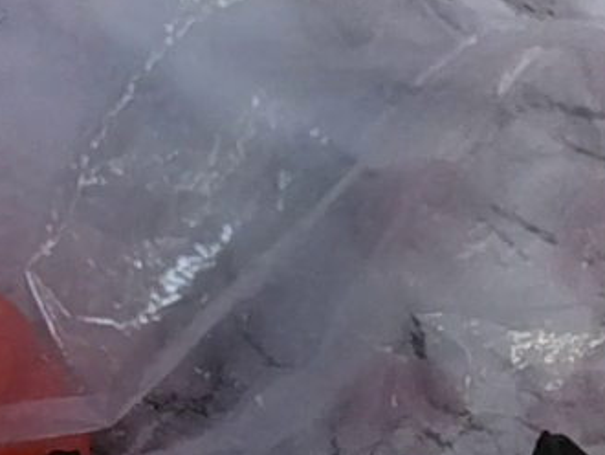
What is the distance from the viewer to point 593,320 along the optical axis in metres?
0.123

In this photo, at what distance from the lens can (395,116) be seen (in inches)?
4.99

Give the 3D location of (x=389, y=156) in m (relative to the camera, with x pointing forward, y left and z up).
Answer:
(0.127, -0.018, 0.014)

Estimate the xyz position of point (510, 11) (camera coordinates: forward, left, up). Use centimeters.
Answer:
(12.5, -4.5, 4.5)

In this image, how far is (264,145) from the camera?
5.08 inches

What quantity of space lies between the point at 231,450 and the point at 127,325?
3.5 cm

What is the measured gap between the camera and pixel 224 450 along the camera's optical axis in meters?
0.129

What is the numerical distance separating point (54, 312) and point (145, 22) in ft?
0.221

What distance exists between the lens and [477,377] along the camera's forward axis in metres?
0.125

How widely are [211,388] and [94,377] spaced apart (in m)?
0.027

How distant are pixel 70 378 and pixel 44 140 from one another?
0.053m

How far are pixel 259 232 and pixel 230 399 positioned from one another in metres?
0.036

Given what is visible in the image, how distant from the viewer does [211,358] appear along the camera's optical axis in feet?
0.425

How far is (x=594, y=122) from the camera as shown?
123 mm

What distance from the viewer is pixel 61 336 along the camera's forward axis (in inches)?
5.21

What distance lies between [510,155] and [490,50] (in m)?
0.022

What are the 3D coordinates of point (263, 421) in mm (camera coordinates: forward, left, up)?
(128, 8, -41)

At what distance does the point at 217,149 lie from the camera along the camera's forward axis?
130mm
